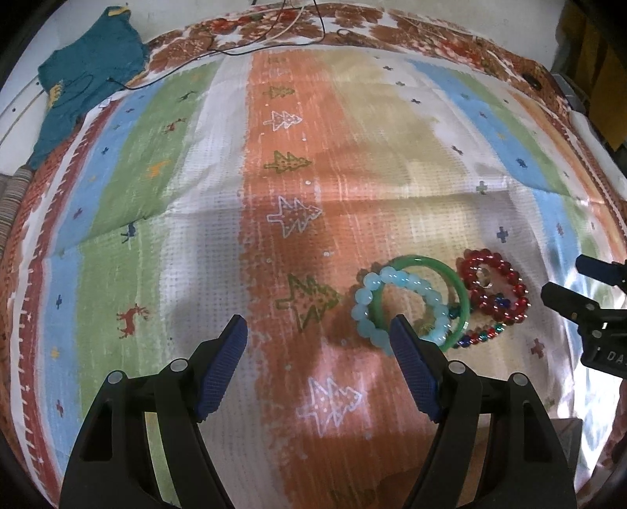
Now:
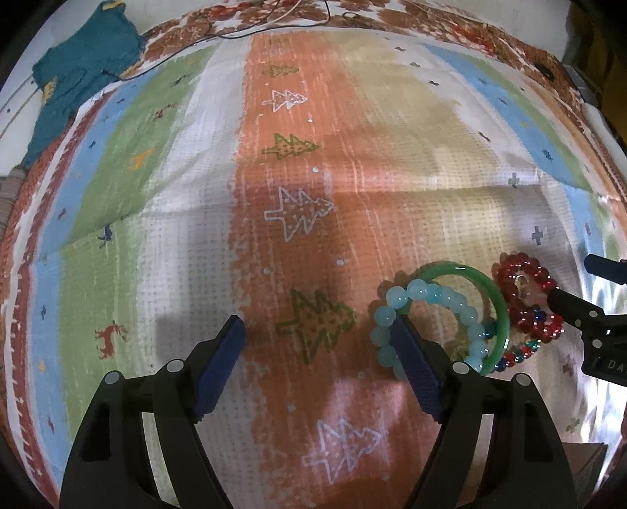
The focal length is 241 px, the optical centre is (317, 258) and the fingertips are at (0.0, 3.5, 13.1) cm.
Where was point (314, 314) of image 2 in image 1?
[306, 294]
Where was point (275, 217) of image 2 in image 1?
[275, 219]
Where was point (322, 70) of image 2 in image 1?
[315, 91]
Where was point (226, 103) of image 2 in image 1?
[231, 121]
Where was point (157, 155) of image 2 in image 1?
[172, 166]
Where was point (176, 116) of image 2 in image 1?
[187, 131]
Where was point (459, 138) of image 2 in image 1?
[432, 152]
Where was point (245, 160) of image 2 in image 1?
[250, 173]
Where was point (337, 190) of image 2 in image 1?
[325, 199]
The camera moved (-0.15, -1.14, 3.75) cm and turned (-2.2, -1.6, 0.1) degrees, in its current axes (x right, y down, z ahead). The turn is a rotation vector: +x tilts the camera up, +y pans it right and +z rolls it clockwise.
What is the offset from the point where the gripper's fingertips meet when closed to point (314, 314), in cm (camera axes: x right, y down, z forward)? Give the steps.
Same point in image 1: (306, 294)
Lens distortion: small
With the camera's turn undone = (306, 294) rotated by (2.2, 1.6, -0.1) degrees = (313, 285)
Shift in y = 285 - 314 = -29 px
Pixels from centre = 285 - 258 = 27 px
Depth = (focal length * move down - pixels from centre * move ahead) / shift = (241 * (-1.14) - 27 * 3.75) / (-29) = (-274.74 - 101.25) / (-29) = -375.99 / (-29) = 13.0 cm
Right of the camera = (x - centre x) * depth / focal length = (314 - 317) * 13.0 / 241 = -0.2 cm
Down from the camera = (y - centre y) * depth / focal length = (314 - 258) * 13.0 / 241 = 3.0 cm
Offset = (right, down, depth) - fingertips = (-0.2, 3.0, 13.0) - (0.0, 3.5, 13.1) = (-0.2, -0.5, -0.1) cm
Would the fingertips close on that exact spot? yes
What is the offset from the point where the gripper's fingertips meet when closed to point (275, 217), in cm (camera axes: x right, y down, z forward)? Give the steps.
Same point in image 1: (275, 219)
Lens distortion: small
With the camera's turn undone = (275, 219) rotated by (2.2, 1.6, -0.1) degrees = (282, 210)
Shift in x = 282 - 275 = 7 px, too small to triangulate
Estimated depth ~ 14.2 cm
Right of the camera ~ -2.6 cm
Down from the camera ~ -2.5 cm
Offset = (right, down, depth) - fingertips = (-2.6, -2.5, 14.2) - (0.0, 3.5, 13.1) = (-2.6, -6.0, 1.1) cm
Would the fingertips close on that exact spot? no
